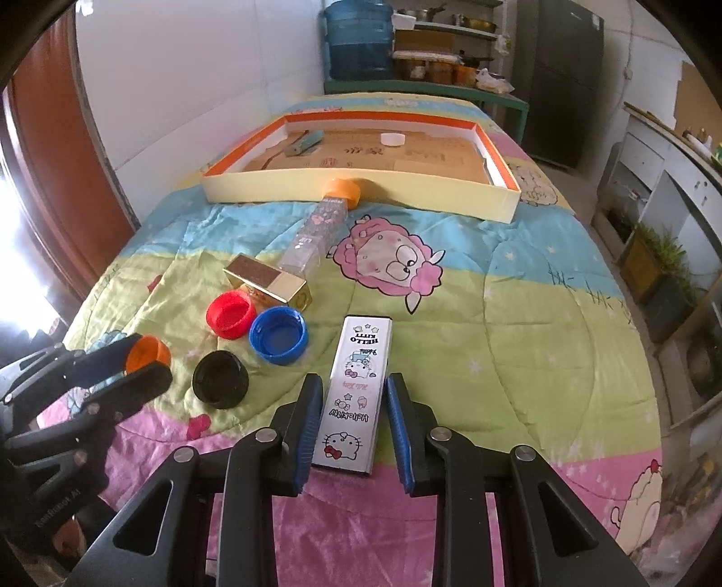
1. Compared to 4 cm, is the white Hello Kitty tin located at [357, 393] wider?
no
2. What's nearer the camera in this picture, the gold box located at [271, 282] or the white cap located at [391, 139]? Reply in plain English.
Of the two, the gold box located at [271, 282] and the white cap located at [391, 139], the one nearest the camera is the gold box.
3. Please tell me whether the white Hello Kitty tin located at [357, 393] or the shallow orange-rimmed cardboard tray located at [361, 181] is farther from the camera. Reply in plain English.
Of the pair the white Hello Kitty tin located at [357, 393] and the shallow orange-rimmed cardboard tray located at [361, 181], the one farther out is the shallow orange-rimmed cardboard tray.
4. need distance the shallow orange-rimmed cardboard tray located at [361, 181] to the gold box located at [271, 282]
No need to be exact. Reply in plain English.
The real-world distance between the shallow orange-rimmed cardboard tray located at [361, 181] and the gold box located at [271, 282] is approximately 5 in.
